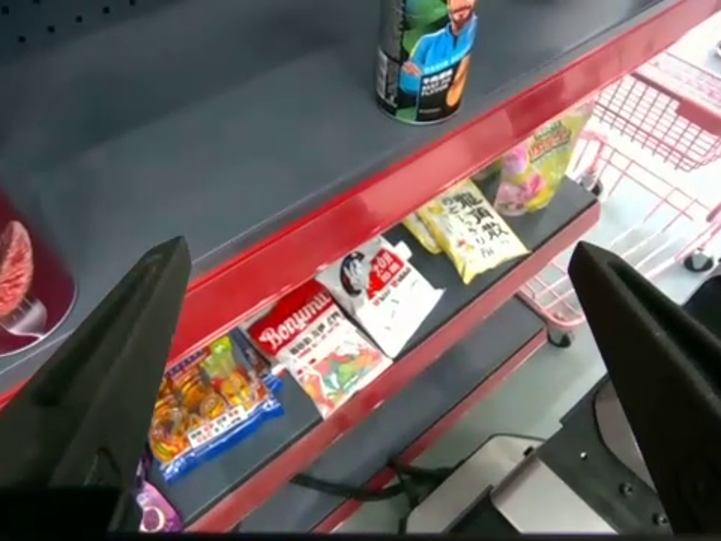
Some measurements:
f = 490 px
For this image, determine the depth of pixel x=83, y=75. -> 0.399 meters
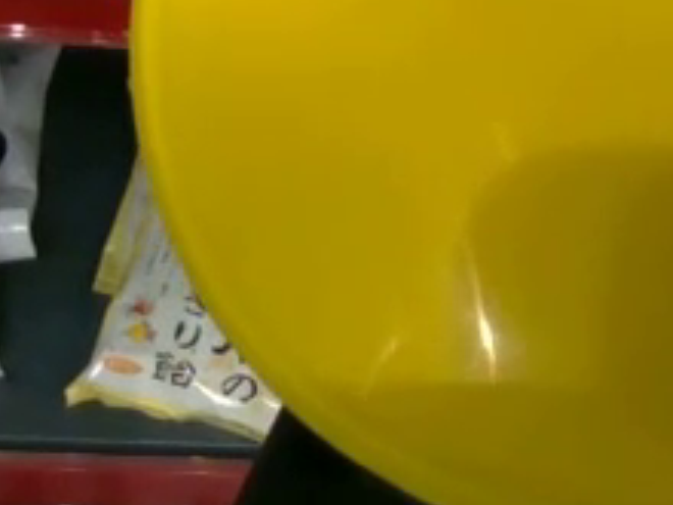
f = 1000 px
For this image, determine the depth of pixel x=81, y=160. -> 0.708 meters
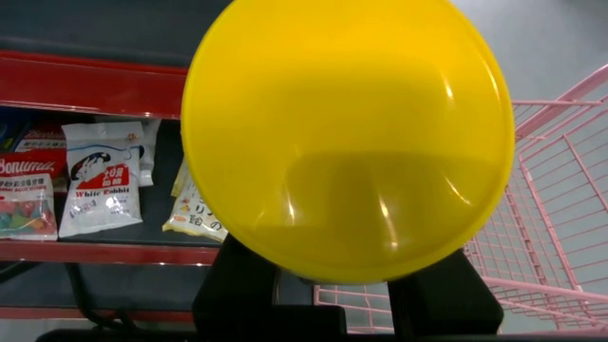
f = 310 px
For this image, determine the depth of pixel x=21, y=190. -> 0.557 meters
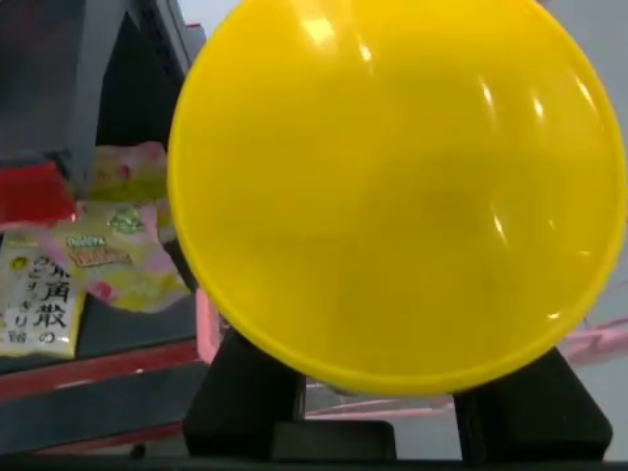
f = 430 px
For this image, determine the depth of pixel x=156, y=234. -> 0.519 meters
